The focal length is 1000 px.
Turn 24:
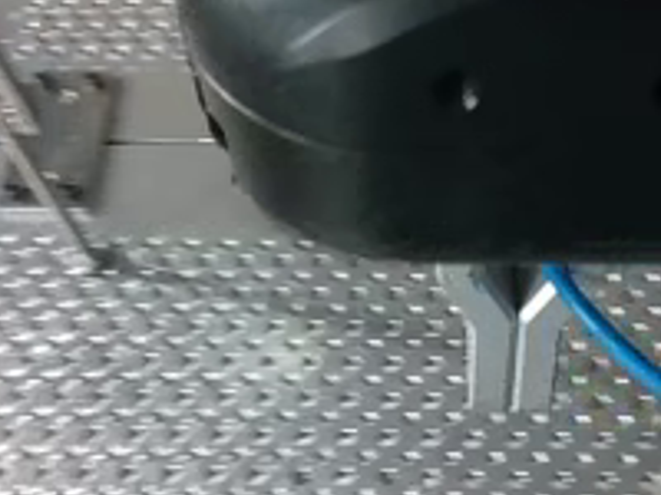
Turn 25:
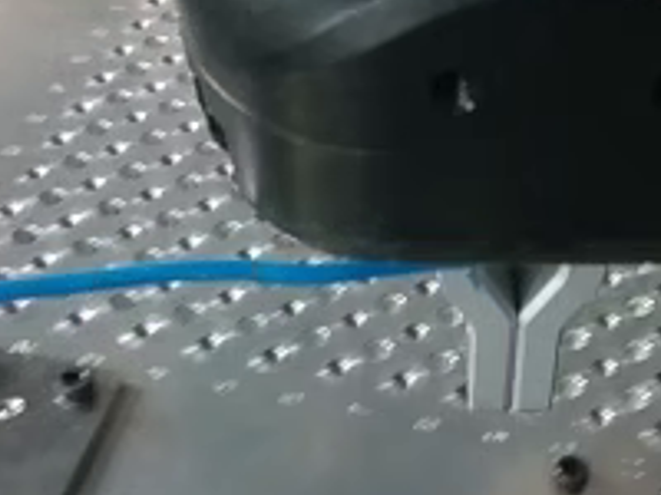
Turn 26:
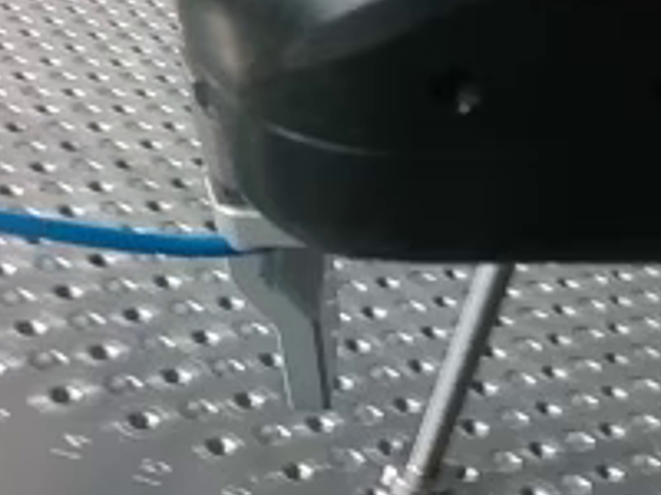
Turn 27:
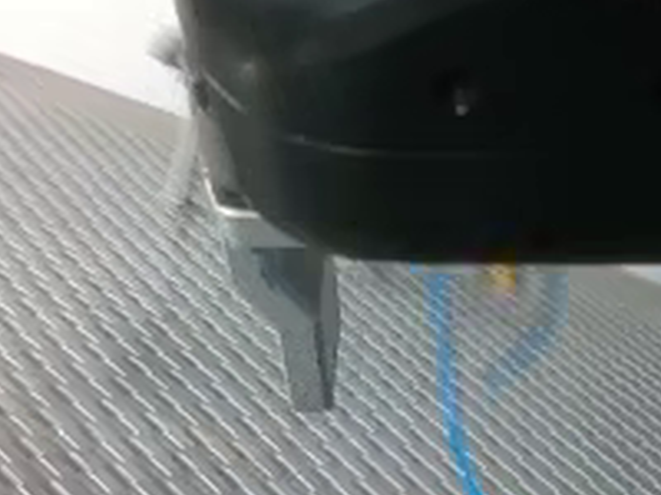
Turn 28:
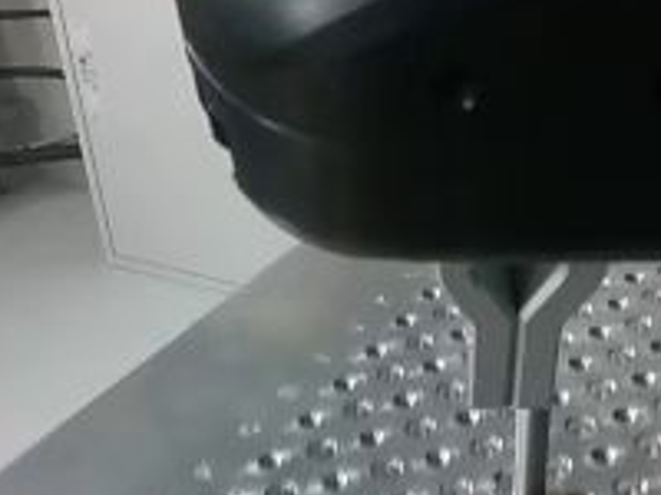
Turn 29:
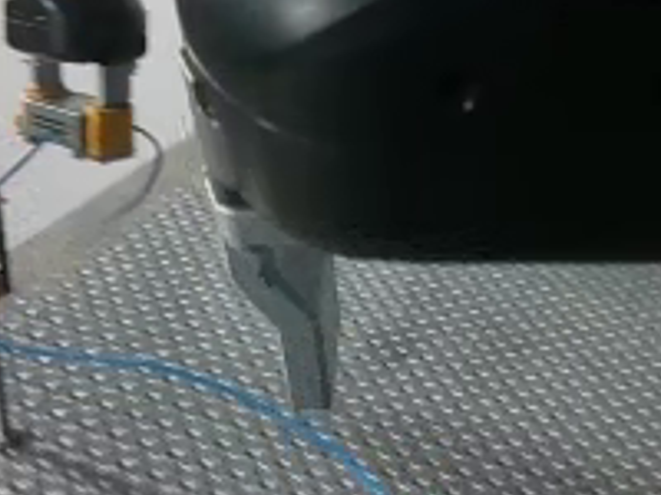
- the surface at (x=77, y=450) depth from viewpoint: 59.6 cm
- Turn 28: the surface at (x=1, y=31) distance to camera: 204.2 cm
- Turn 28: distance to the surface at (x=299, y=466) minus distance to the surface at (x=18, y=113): -186.6 cm
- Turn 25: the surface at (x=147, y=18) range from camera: 44.1 cm
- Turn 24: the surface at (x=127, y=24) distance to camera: 64.5 cm
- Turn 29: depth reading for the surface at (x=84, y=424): 61.5 cm
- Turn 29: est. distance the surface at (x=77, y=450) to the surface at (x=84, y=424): 2.3 cm
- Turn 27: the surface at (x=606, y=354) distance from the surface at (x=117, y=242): 32.4 cm
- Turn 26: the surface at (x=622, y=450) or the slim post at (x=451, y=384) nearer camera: the slim post at (x=451, y=384)
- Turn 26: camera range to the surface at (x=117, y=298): 29.2 cm
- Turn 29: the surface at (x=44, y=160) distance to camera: 186.5 cm
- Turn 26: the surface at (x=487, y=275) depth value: 21.7 cm
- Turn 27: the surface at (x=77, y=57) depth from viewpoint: 90.9 cm
